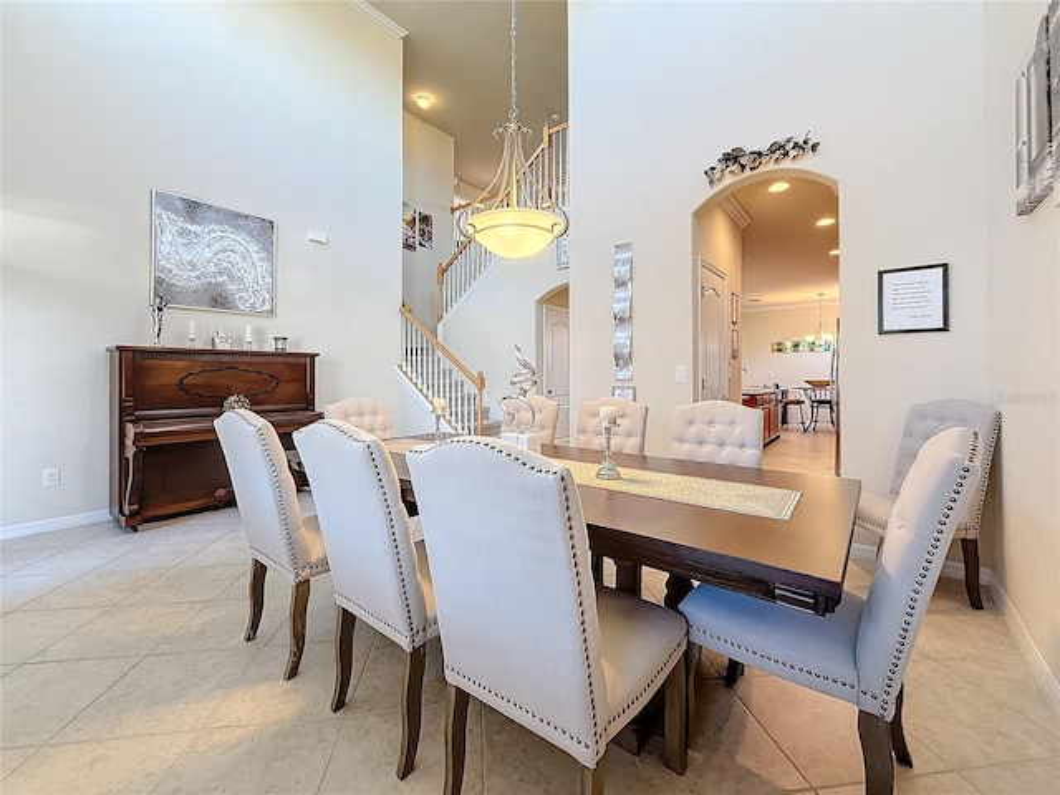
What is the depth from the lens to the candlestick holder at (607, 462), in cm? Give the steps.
Edges: (604, 424), (611, 480)
Real size across the line of sight: about 23.1 cm
Size in the image = sqrt((611 - 604)^2 + (480 - 424)^2) = 56 px
Focal length: about 480 px
Depth = focal length * real size / size in the image = 480 * 23.1 / 56 = 198.0 cm
